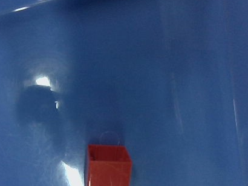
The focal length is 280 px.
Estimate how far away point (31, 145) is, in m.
0.224
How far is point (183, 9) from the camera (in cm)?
20.6
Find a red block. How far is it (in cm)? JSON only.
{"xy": [109, 183], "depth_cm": 20.5}
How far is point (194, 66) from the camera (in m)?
0.218
